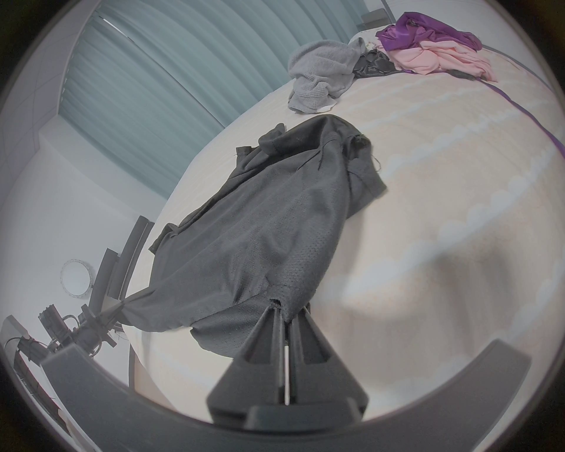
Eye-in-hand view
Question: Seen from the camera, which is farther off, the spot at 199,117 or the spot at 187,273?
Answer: Farther: the spot at 199,117

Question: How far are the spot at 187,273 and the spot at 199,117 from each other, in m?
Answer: Somewhere around 1.661 metres.

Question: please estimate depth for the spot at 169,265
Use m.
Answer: Around 0.271 metres.

